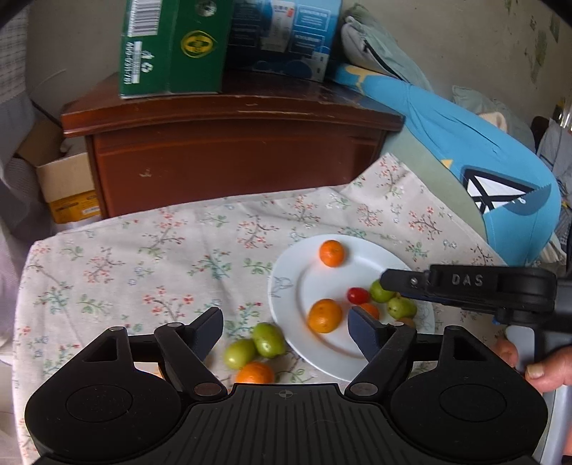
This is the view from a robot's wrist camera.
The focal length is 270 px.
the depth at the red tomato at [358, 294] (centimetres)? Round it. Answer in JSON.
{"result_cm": 28}
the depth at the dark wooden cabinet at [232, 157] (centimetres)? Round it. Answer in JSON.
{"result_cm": 33}
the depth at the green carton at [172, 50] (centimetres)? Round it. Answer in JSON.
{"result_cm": 20}
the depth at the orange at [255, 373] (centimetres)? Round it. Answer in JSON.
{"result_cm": 20}
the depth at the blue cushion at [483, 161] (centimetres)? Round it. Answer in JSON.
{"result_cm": 28}
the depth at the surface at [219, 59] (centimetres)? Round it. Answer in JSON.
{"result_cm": 22}
